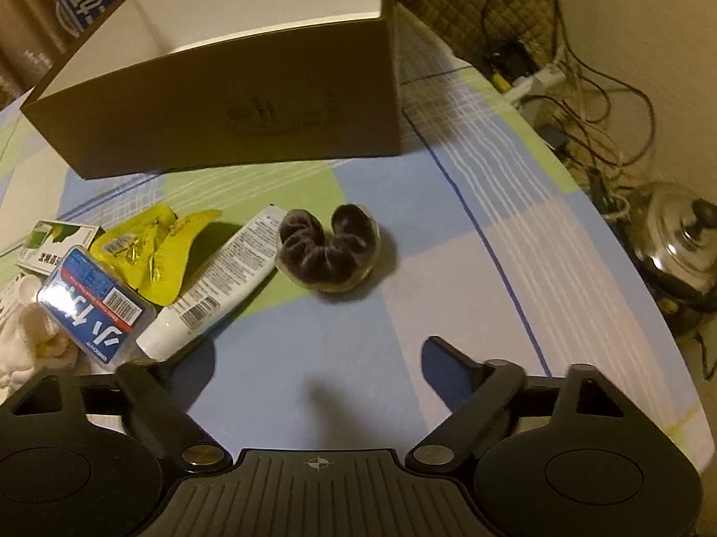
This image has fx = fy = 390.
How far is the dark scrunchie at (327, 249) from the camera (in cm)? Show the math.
True size ≈ 5.9 cm
Opposite edges: (277, 249), (381, 249)
Size in pixels = 381 − 277 = 104 px
Depth = focal length × true size / size in pixels = 390 × 5.9 / 104 = 22.1 cm
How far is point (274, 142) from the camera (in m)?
0.296
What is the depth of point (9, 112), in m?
0.589
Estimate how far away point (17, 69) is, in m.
1.266
